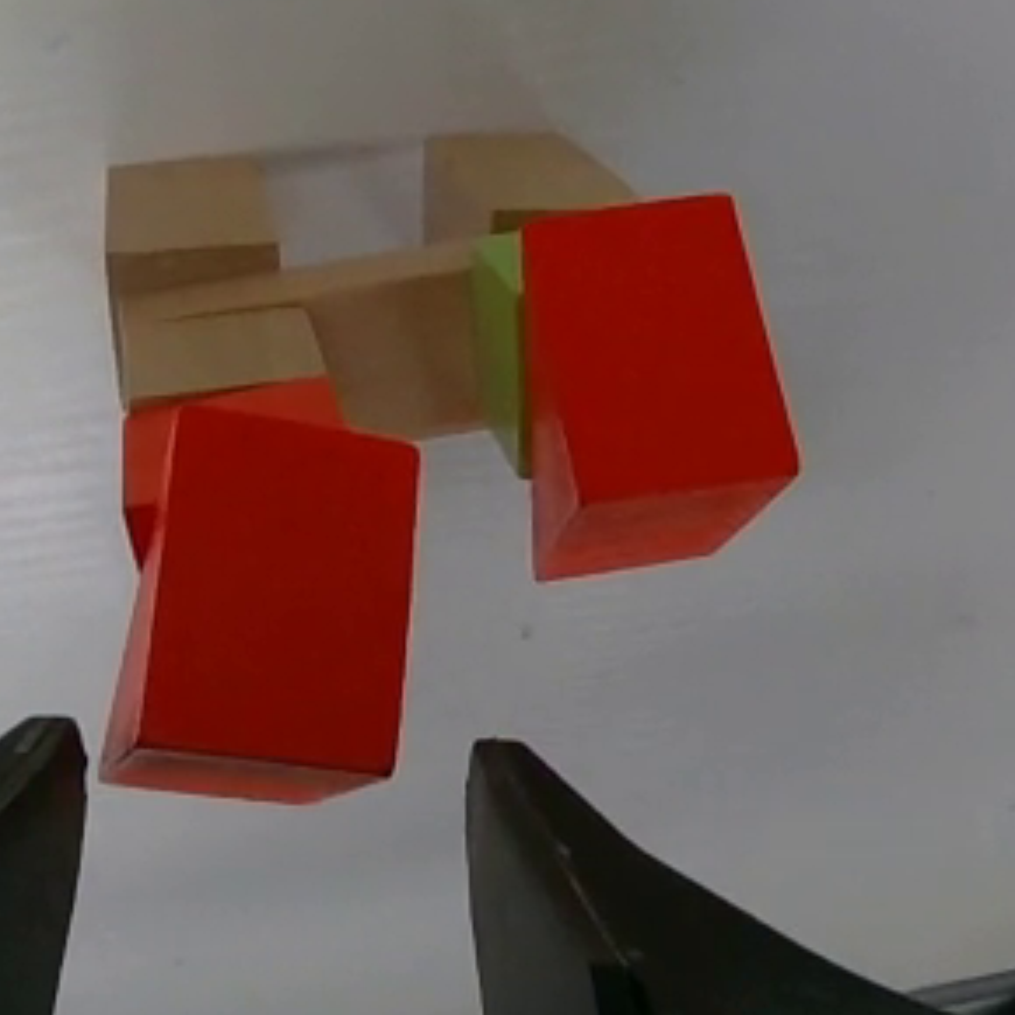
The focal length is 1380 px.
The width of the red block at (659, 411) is 2.7 centimeters.
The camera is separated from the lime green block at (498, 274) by 16.8 centimeters.
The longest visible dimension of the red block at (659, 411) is 4.4 centimeters.
